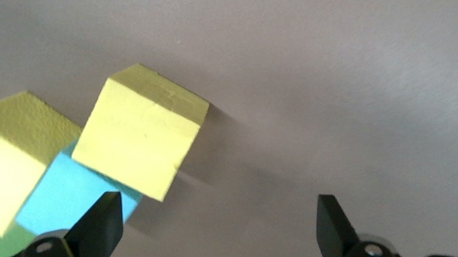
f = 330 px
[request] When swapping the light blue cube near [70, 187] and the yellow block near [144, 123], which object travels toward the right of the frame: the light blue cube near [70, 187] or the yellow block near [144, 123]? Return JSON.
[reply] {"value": "the light blue cube"}
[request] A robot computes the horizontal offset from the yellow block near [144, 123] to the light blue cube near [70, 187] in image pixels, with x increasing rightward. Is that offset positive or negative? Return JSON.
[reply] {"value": "negative"}
